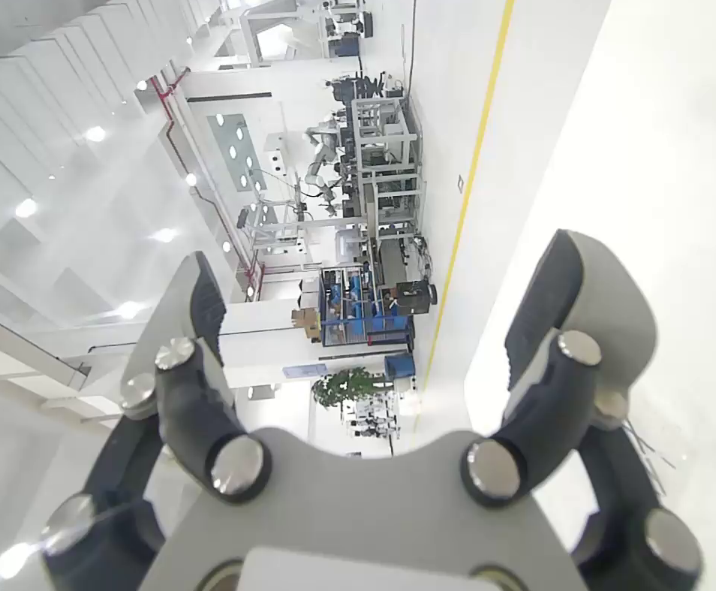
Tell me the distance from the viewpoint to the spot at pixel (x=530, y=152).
1.574 m
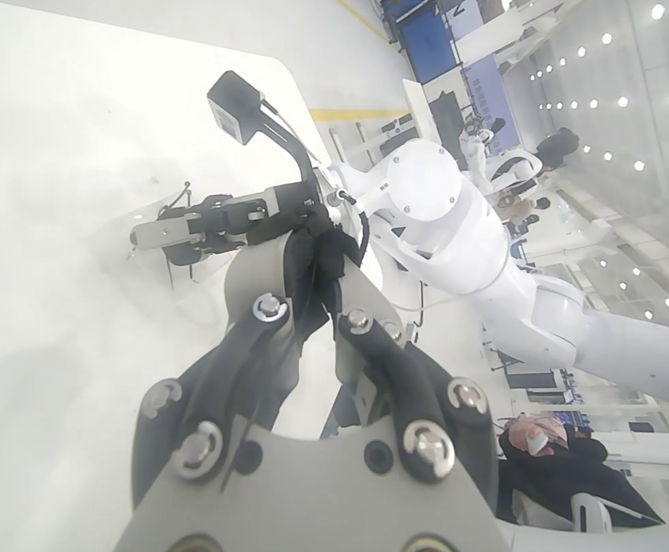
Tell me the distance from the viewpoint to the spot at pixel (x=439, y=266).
0.316 m
